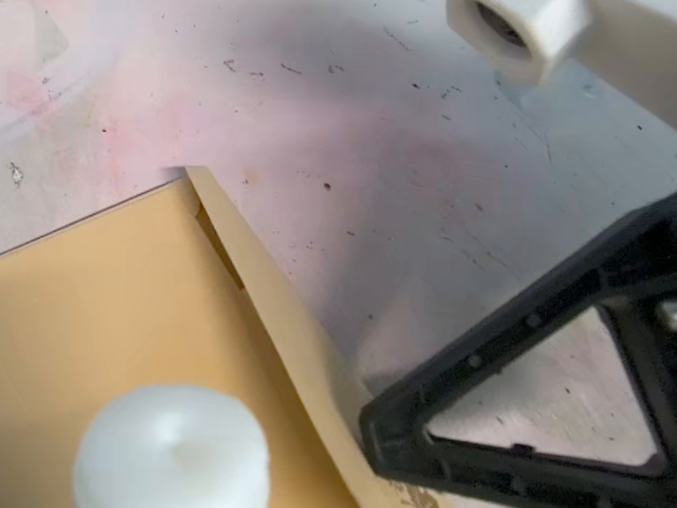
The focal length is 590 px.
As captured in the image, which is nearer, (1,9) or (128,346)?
(128,346)

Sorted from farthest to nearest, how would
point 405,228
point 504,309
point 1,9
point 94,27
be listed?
1. point 405,228
2. point 94,27
3. point 1,9
4. point 504,309

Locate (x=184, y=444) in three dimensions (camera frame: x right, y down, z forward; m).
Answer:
(-0.017, 0.020, 0.065)

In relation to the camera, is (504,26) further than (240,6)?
No

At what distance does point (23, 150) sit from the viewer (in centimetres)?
17.2

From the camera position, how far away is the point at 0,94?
0.18 metres

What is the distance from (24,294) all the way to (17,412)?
0.03 metres

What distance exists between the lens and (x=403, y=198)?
260 millimetres

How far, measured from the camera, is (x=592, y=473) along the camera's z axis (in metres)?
0.15

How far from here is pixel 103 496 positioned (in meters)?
0.06

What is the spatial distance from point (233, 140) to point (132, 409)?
168 millimetres

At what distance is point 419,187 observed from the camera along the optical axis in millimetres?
268

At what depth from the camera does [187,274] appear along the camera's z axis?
18.3cm

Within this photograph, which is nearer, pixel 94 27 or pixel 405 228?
pixel 94 27

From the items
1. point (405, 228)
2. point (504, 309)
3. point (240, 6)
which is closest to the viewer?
point (504, 309)

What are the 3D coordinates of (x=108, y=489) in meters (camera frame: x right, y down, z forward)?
(-0.024, 0.023, 0.059)

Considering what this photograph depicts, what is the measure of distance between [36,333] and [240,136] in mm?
110

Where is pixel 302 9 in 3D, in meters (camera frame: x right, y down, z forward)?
(-0.020, -0.112, 0.296)

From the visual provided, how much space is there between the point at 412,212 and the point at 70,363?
0.501 feet

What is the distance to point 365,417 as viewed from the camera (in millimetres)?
161

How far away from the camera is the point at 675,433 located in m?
0.14

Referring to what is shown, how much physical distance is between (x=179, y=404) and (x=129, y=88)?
169 millimetres

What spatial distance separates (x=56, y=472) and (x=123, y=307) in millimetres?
47
